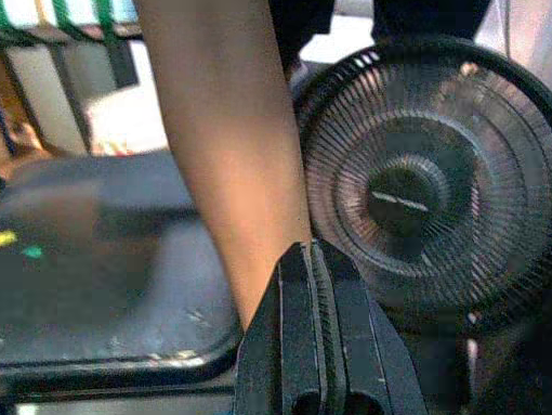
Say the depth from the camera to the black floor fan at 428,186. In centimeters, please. Approximately 50.6 centimeters.
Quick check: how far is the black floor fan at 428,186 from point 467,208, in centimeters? Approximately 5.0 centimeters.
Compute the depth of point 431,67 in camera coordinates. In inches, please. Approximately 17.8 inches.
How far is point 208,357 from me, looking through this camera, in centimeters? Approximately 45.8 centimeters.
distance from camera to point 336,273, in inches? Approximately 3.6 inches.
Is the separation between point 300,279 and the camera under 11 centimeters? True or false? True.
